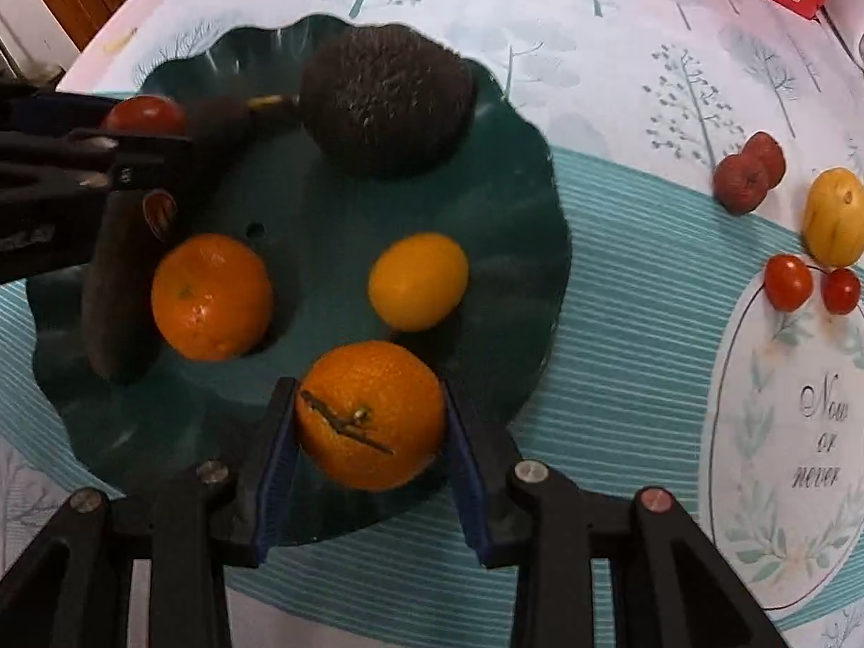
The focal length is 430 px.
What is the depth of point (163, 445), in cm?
14.0
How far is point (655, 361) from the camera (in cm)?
14.9
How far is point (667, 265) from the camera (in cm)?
16.3
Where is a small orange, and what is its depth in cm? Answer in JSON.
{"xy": [212, 292], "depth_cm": 13.5}
